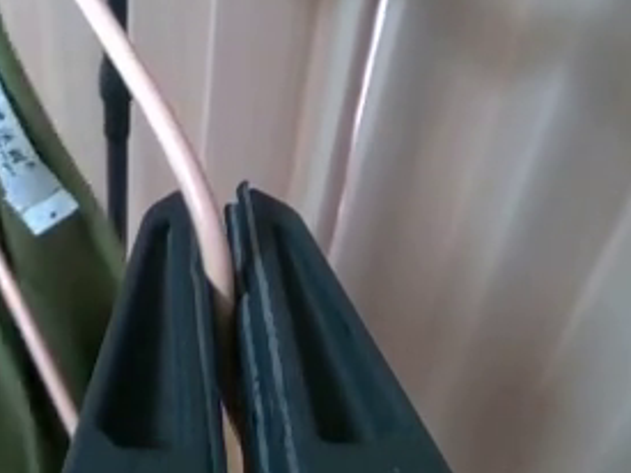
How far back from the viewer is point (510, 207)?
766 millimetres

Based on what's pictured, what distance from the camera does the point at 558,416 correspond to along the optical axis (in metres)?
0.893

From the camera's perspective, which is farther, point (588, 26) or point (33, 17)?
point (33, 17)

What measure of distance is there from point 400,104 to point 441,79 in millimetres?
52

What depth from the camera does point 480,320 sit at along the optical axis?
871mm

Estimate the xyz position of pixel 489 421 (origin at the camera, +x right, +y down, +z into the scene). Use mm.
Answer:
(206, 226, 956)

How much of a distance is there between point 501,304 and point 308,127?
28.1 centimetres

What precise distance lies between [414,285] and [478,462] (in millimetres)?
287

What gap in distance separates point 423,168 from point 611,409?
0.328 m

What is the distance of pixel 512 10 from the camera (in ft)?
2.142

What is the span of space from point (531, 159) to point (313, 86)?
8.89 inches

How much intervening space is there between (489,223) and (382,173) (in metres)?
0.120

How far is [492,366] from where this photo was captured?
35.46 inches

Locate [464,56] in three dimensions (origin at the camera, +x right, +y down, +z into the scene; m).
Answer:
(0.128, -0.160, 0.697)

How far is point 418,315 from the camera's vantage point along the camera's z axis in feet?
3.008

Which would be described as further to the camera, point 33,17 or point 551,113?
point 33,17

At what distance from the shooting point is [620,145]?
679 mm

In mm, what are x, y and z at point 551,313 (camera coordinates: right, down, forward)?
(236, 80, 818)

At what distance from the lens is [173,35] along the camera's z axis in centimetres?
84.4

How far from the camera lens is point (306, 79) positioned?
31.30 inches
